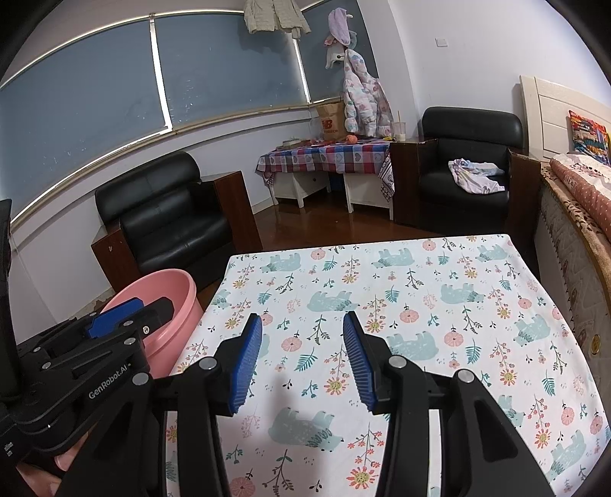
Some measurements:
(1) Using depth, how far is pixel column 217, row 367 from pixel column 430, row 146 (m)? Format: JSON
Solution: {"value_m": 1.585}
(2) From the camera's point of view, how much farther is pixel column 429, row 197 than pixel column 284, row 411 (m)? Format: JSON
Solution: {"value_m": 0.973}
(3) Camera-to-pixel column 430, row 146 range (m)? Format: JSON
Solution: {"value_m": 1.203}
